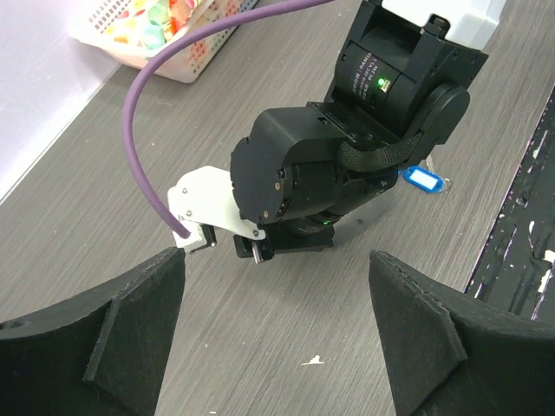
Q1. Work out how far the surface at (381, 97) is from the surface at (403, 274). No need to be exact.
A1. about 15 cm

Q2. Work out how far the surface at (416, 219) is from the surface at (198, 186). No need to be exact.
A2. about 26 cm

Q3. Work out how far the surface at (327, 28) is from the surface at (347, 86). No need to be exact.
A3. about 42 cm

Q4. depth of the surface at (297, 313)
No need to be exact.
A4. about 41 cm

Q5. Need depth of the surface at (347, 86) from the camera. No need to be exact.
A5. about 25 cm

